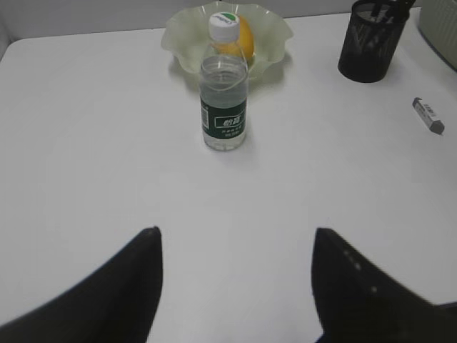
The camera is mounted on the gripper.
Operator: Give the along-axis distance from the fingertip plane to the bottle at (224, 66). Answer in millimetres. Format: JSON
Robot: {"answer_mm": 298}
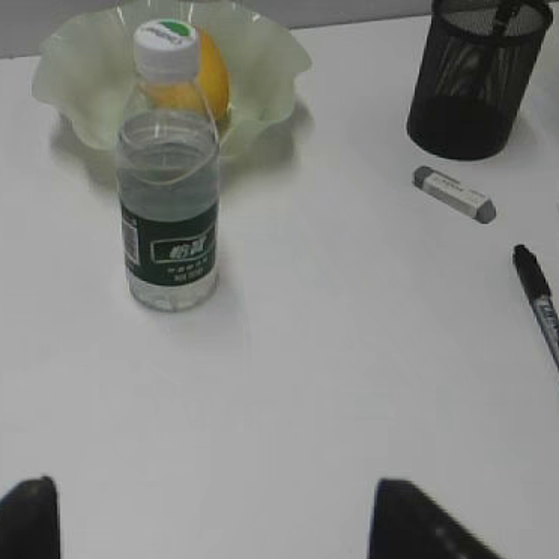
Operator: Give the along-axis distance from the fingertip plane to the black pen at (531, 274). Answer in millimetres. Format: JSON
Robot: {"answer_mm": 356}
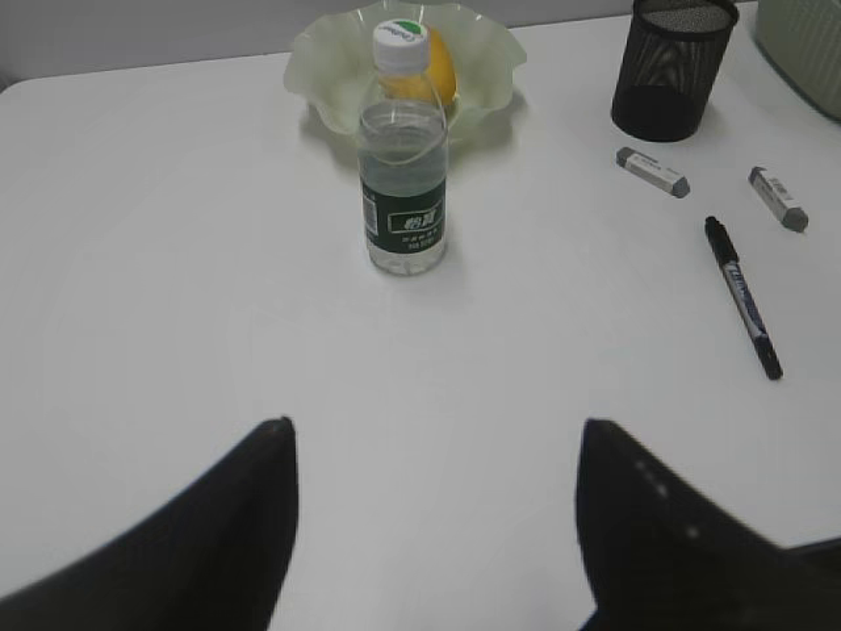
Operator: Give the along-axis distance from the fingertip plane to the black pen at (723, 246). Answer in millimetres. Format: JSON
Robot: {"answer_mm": 350}
